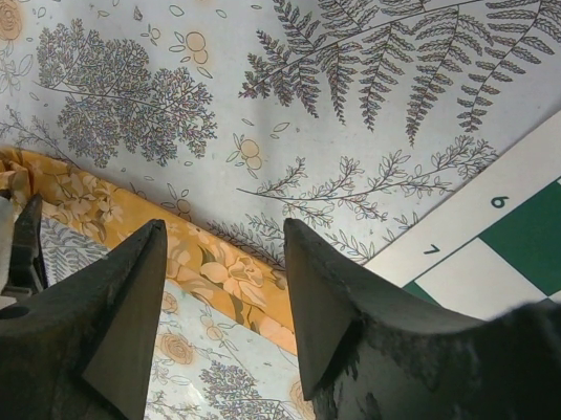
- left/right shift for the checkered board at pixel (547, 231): 5.0 inches to the right
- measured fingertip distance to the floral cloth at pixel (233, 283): 4.8 inches
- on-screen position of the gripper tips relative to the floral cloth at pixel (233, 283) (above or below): above
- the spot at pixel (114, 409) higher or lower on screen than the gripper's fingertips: lower
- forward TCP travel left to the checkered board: 0.6 inches
